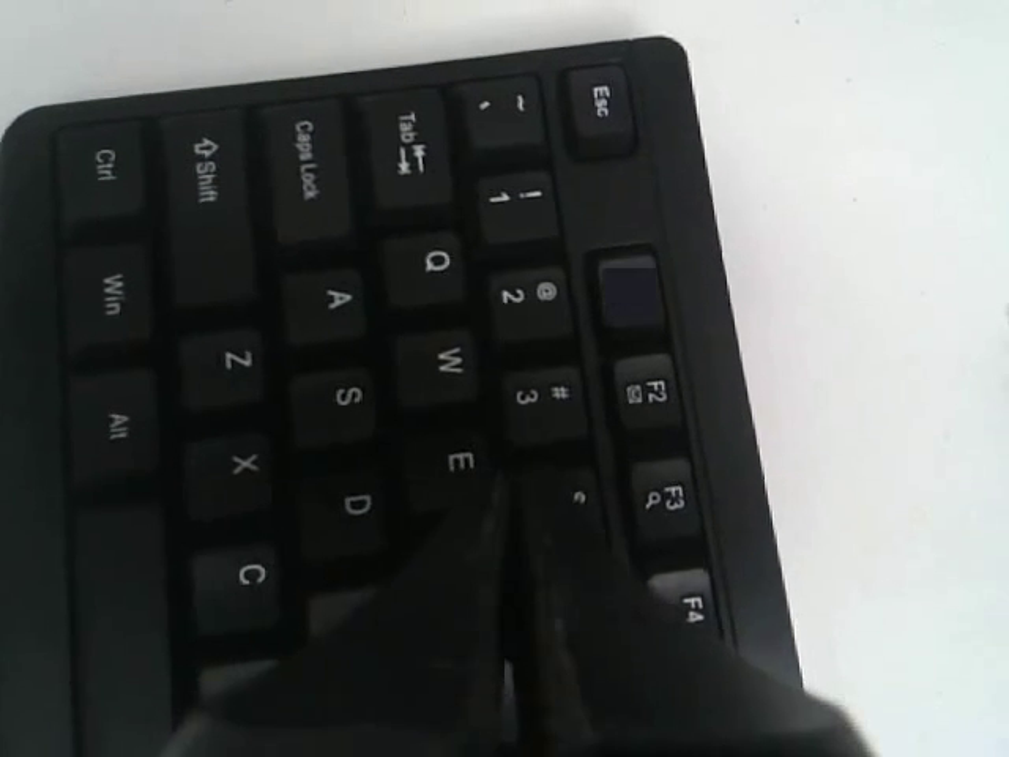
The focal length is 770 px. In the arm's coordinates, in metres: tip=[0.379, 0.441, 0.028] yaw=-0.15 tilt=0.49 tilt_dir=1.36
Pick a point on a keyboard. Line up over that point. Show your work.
Keyboard: at (306, 306)
Going straight down, the gripper lands at: (506, 550)
Gap right in the image ≈ -0.037 m
Gap up in the image ≈ 0.043 m
Image right, in the arm's axes = (cos(yaw), sin(yaw)) = (cos(-0.15), sin(-0.15)) = (0.989, -0.149)
Image up, in the arm's axes = (-sin(yaw), cos(yaw)) = (0.149, 0.989)
Move = gap right × image right + gap up × image up = -0.037 × (0.989, -0.149) + 0.043 × (0.149, 0.989) = (-0.030, 0.048) m
New position = tip + move = (0.379, 0.441) + (-0.030, 0.048) = (0.349, 0.489) m
Length of the move = √((-0.030)² + 0.048²) = 0.057 m
Lined up already (within 0.02 m)? 0.057 ≥ 0.02, so no
